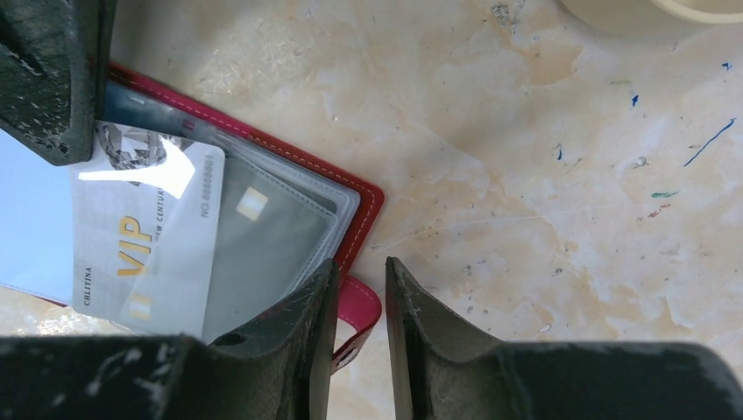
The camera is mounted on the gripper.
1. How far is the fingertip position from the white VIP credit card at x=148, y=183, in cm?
8.3 centimetres.
